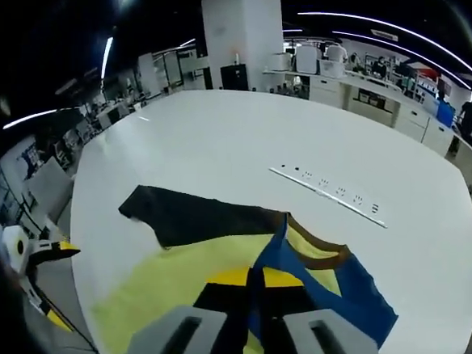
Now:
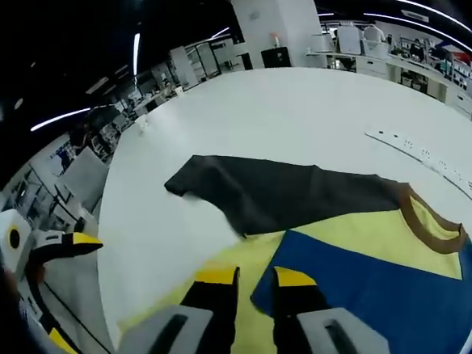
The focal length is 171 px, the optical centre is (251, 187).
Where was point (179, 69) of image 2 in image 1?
[144, 76]
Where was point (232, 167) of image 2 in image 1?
[162, 197]
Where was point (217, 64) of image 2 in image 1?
[181, 73]
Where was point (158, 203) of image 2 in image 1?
[113, 223]
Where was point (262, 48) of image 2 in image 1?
[222, 64]
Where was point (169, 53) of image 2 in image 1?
[137, 60]
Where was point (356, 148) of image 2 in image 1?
[256, 182]
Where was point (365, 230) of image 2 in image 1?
[241, 248]
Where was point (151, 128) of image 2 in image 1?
[110, 146]
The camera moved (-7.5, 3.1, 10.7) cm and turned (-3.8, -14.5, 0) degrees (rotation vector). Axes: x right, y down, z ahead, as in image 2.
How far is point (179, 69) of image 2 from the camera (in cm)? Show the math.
Match in image 1: (144, 76)
Lens distortion: too large to triangulate
Depth by eye ≈ 457.6 cm
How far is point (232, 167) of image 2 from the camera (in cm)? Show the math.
Match in image 1: (162, 197)
Lens distortion: too large to triangulate
Depth by eye ≈ 28.7 cm
